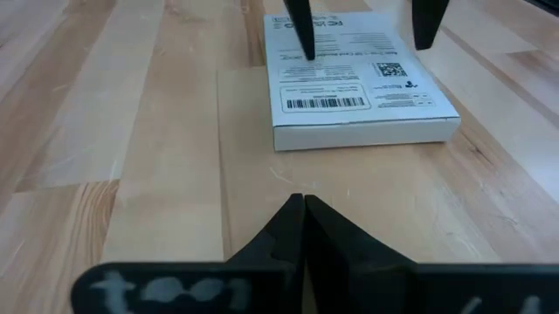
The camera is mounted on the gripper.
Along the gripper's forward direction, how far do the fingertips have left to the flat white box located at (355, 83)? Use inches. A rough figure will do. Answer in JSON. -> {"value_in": 2}
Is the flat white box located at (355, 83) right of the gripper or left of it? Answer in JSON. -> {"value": "right"}
